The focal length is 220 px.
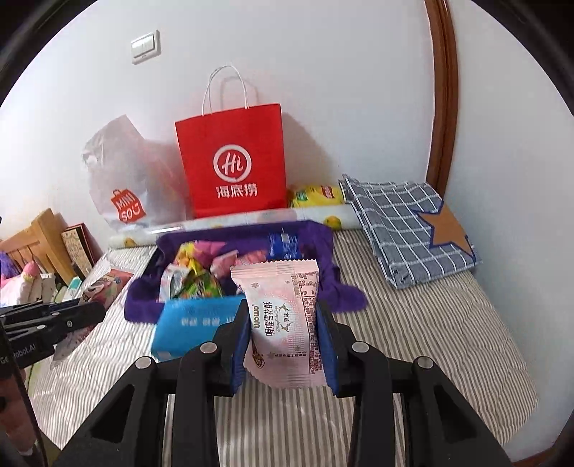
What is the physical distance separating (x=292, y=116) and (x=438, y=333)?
0.55 meters

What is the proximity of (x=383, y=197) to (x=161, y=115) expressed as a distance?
60.9 cm

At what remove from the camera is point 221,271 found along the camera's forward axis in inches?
13.14

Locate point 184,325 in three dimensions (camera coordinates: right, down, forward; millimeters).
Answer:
(-117, 89, 233)

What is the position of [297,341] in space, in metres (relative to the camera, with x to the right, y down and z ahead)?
(0.007, 0.045, 0.103)

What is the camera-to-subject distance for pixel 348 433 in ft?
0.56

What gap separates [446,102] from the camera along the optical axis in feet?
1.25

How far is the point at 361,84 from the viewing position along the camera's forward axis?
418 millimetres

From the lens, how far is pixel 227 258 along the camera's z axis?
1.117 ft

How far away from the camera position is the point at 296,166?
56.2 centimetres

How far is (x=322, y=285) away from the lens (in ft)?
1.06

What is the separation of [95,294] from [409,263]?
0.44m

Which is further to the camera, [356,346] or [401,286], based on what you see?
[401,286]

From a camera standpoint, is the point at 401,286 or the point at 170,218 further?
the point at 170,218

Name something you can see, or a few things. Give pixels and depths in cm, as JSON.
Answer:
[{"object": "tissue pack", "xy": [195, 323], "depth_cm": 23.6}, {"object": "bed", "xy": [431, 334], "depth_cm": 25.7}, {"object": "plastic bag", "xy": [122, 172], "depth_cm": 37.4}, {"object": "paper bag", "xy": [233, 161], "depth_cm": 43.8}, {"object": "folded cloth", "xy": [405, 229], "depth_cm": 41.6}, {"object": "towel", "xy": [344, 297], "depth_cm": 31.1}]

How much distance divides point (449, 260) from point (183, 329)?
1.511ft

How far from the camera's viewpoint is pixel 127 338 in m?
0.28

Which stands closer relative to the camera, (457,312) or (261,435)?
(261,435)
